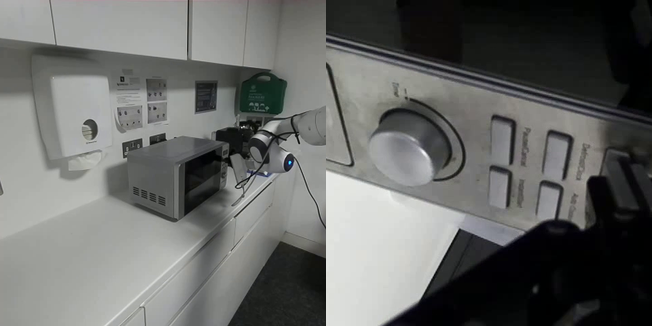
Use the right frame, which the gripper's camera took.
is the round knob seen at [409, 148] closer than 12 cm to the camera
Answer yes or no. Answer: No
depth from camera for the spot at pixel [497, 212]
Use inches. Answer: Estimated at 8.7 in.
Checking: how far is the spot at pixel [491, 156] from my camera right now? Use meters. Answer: Roughly 0.194 m.
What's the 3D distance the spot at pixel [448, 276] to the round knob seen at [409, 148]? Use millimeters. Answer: Close to 457 mm.
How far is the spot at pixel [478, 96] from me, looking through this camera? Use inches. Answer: 7.0 in or so.
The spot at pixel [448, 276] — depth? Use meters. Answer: 0.629 m, roughly.
